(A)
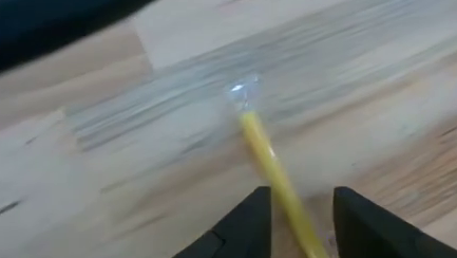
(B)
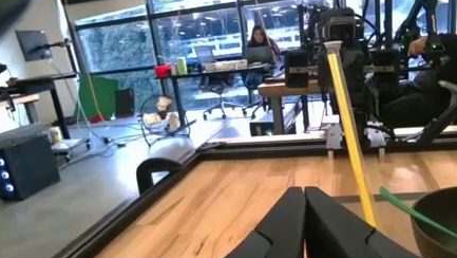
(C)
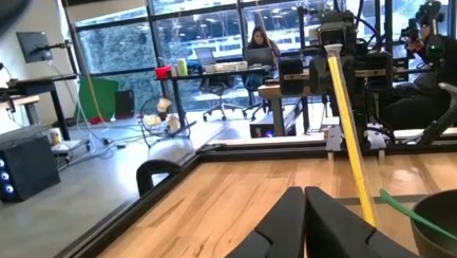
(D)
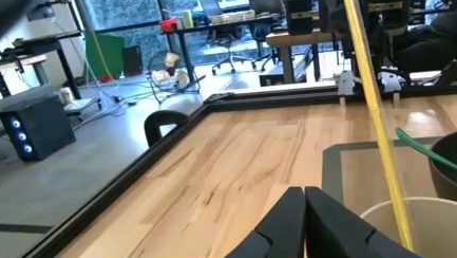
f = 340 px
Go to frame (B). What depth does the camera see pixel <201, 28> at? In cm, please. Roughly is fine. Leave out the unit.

492

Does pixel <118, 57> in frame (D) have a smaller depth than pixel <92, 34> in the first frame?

Nope.

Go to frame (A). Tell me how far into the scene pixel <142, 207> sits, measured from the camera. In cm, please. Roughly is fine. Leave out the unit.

11

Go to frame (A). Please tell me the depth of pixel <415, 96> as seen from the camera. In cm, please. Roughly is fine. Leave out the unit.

14

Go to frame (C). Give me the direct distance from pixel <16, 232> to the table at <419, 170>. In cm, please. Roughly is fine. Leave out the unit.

304

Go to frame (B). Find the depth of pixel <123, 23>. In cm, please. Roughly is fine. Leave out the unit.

520

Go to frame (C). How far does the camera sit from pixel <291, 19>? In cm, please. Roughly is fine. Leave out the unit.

462

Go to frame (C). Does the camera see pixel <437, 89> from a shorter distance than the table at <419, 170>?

Nope.

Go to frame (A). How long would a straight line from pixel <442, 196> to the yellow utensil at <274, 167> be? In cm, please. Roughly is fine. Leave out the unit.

7

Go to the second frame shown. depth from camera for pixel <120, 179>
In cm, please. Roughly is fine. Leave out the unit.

361

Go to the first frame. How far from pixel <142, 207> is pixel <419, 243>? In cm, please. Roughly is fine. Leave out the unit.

8

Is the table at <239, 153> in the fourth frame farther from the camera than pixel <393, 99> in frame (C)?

Nope.

